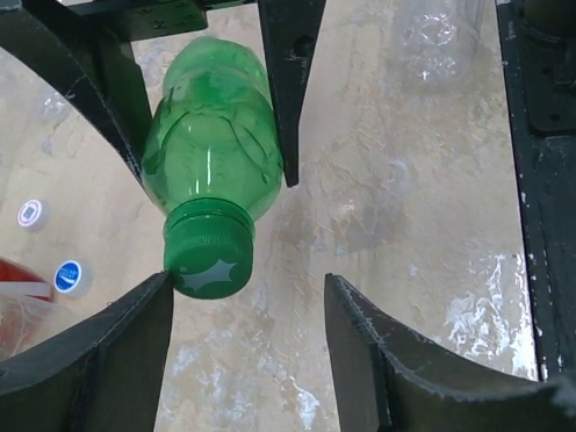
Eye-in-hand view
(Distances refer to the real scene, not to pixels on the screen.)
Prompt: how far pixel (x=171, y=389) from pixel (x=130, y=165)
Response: 0.207 meters

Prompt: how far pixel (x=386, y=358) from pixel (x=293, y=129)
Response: 0.127 meters

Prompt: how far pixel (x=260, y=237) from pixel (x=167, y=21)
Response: 0.202 meters

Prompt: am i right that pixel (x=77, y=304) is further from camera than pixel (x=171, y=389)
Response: yes

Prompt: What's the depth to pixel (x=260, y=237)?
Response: 0.363 meters

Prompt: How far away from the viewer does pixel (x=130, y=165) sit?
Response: 0.197 meters

